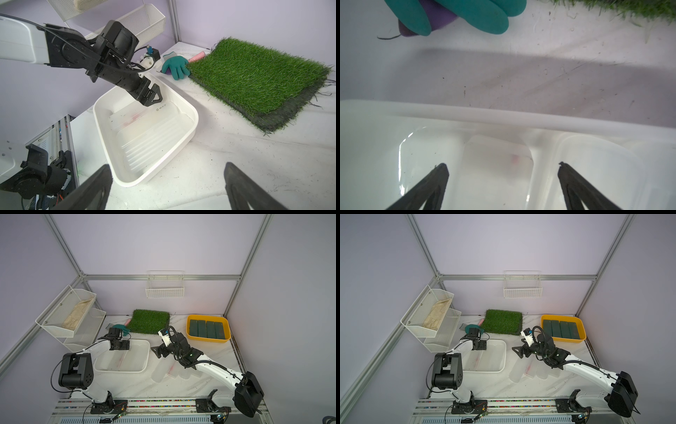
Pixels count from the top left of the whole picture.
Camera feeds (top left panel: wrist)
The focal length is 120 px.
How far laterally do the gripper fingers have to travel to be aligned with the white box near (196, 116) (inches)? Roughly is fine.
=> Right: 3 inches.
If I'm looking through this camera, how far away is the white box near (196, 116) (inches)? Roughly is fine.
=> About 12 inches.
